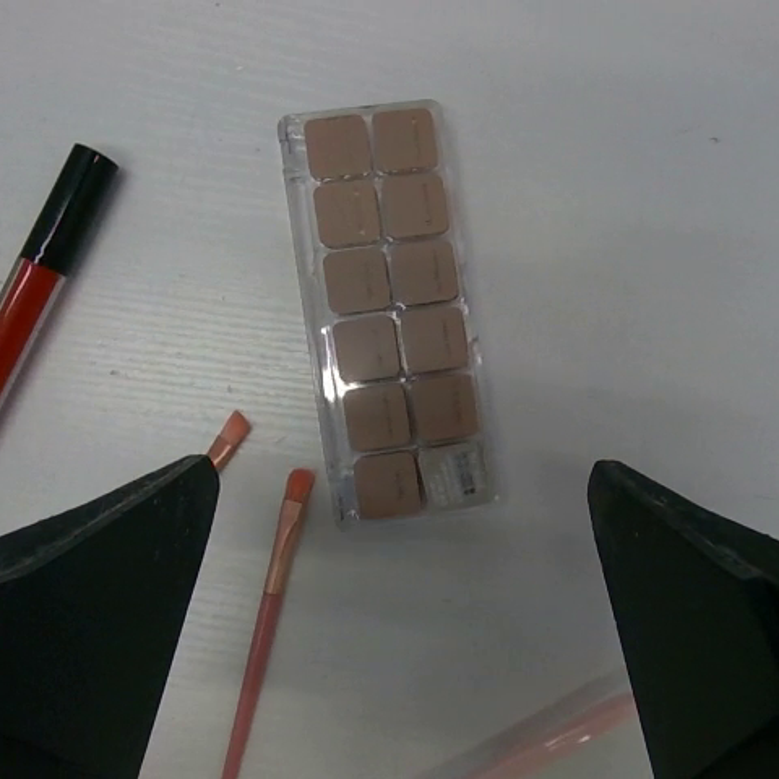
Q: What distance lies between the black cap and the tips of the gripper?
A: 129 millimeters.
